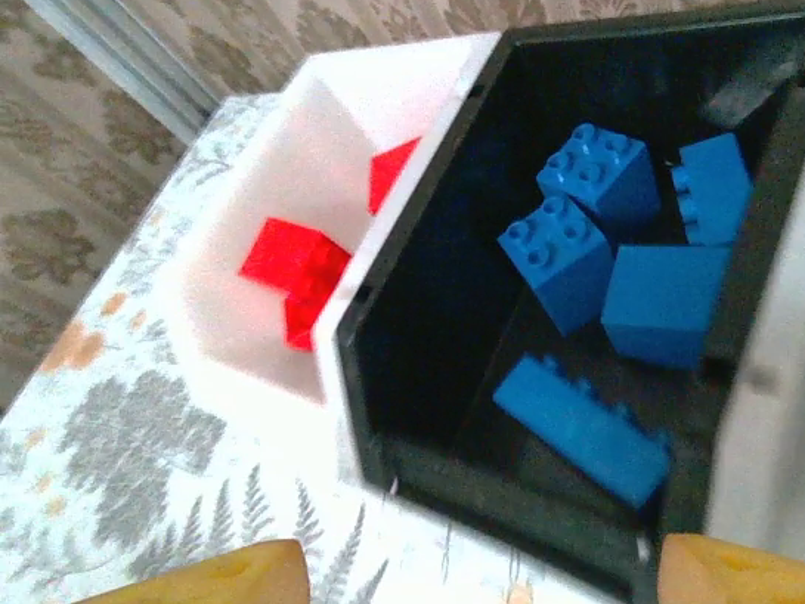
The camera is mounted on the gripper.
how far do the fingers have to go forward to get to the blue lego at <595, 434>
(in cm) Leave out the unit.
8.1
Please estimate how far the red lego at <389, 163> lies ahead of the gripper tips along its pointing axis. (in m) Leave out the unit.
0.237
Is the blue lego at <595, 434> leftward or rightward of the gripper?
right
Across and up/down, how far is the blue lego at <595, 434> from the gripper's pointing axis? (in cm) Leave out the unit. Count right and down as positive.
(3.6, 2.9)
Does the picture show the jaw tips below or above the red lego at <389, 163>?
below
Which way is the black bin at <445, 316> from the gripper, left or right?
left
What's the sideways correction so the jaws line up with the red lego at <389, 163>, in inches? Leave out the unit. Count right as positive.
-1.7
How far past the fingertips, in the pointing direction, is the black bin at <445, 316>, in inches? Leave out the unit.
5.1
